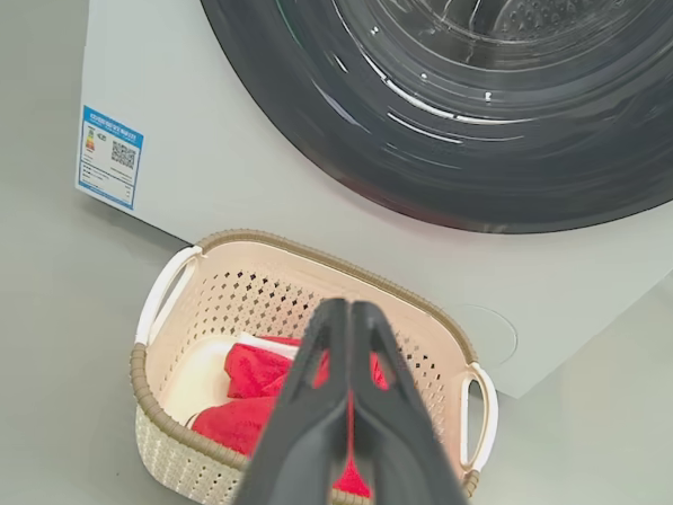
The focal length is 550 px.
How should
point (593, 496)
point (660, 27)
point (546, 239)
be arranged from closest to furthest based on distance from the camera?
point (660, 27)
point (546, 239)
point (593, 496)

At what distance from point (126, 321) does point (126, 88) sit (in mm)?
219

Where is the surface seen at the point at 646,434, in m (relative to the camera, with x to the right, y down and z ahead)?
(0.433, 0.255, 0.742)

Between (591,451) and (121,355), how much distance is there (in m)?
0.566

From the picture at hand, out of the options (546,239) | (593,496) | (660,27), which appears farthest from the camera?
(593,496)

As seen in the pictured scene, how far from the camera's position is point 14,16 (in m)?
0.797

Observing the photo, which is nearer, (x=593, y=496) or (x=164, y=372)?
(x=164, y=372)

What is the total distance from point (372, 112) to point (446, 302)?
0.231 m

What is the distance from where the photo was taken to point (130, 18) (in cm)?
46.8

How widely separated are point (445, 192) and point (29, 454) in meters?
0.385

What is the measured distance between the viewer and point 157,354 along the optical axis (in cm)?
42.0

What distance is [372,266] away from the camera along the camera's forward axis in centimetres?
56.5

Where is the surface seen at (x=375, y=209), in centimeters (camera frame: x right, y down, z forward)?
(3.8, -4.0, 52.2)

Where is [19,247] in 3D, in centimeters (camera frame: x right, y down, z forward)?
(-30.9, -0.4, 55.1)

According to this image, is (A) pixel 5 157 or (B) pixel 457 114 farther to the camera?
(A) pixel 5 157

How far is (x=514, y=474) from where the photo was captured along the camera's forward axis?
1.987ft

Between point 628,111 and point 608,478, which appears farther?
point 608,478

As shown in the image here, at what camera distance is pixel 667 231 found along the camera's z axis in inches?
18.23

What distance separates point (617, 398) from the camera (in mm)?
771

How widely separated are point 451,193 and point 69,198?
422 millimetres

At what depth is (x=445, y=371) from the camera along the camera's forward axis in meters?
0.521

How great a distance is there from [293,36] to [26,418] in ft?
1.205

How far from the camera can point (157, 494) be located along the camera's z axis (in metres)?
0.448
